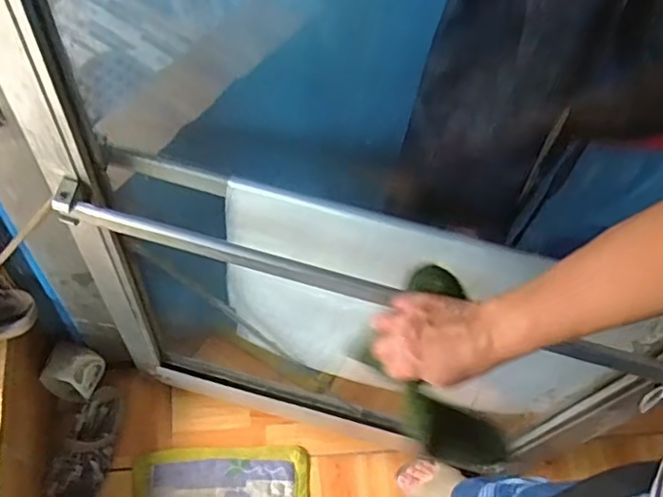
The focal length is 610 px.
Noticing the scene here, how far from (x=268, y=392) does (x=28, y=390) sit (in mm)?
474

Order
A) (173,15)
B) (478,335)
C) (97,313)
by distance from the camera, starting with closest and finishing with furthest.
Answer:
(478,335), (97,313), (173,15)

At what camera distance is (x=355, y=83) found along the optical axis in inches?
35.19

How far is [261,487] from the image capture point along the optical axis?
1.210m

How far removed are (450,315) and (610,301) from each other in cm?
12.6

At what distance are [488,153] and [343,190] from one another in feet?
0.889

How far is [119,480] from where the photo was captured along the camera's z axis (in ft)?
3.813

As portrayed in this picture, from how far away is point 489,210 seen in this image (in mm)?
829

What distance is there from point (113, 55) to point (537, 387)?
1.543 metres

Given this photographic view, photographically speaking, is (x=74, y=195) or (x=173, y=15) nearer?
(x=74, y=195)

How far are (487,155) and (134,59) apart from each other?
4.653ft

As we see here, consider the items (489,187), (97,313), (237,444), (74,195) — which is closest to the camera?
(74,195)

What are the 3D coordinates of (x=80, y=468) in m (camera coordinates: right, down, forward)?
(-0.510, 0.446, 1.142)

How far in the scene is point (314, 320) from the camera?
92.2cm

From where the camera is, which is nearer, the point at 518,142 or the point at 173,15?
the point at 518,142

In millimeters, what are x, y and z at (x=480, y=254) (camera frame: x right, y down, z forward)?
(164, 12, 715)

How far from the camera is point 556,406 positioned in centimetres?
93.3

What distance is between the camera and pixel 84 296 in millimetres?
1038

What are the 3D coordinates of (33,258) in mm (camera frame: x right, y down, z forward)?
(-465, 16, 919)

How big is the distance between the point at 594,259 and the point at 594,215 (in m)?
0.662

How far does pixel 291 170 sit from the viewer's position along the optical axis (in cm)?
96.0

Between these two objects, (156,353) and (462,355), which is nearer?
(462,355)

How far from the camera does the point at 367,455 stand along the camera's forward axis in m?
1.294
